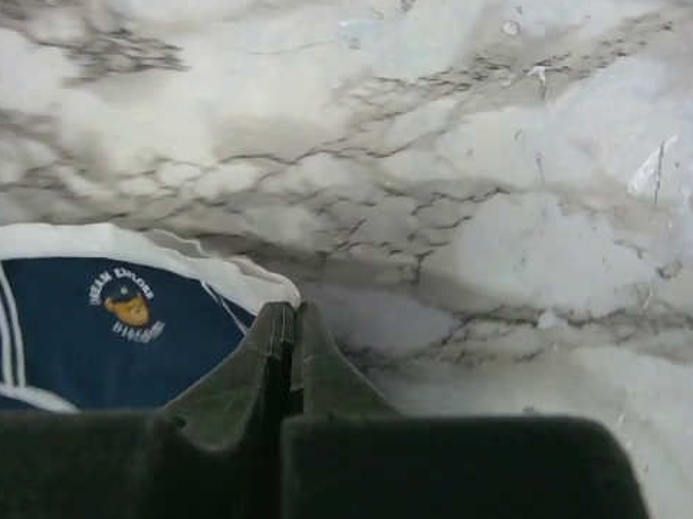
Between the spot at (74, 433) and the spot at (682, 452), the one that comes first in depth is the spot at (74, 433).
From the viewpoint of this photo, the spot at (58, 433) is 32 mm away.
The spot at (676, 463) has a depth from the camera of 208 mm.
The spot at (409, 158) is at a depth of 224 mm.
